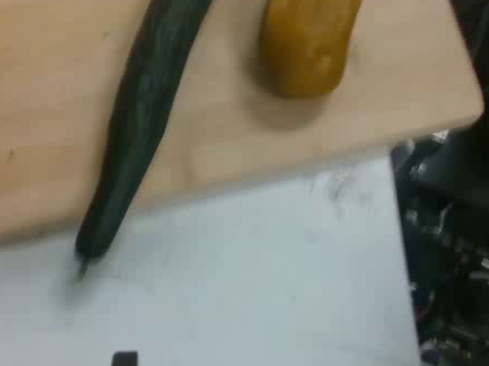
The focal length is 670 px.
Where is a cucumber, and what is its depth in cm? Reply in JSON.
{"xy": [177, 9], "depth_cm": 39.4}
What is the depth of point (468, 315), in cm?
79.0
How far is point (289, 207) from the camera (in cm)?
41.1
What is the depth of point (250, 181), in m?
0.413
